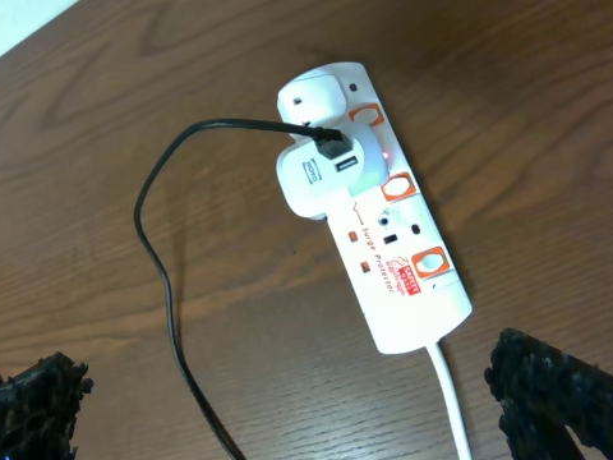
Of the surface at 184,106 and the surface at 336,152, the shallower in depth is the surface at 336,152.
In camera coordinates, the surface at 402,119 has a depth of 31 centimetres.
Of the surface at 150,86 and the surface at 355,288, the one nearer the lens is the surface at 355,288.
The actual distance between the surface at 150,86 and the surface at 464,83 is close to 27 centimetres.
